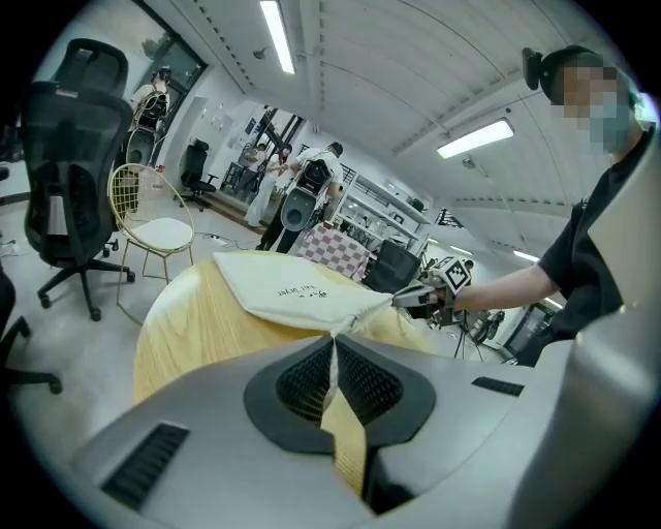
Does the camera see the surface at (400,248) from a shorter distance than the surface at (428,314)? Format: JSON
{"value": false}

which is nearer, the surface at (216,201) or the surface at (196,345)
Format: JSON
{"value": "surface at (196,345)"}

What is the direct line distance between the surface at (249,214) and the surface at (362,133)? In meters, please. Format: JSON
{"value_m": 3.2}

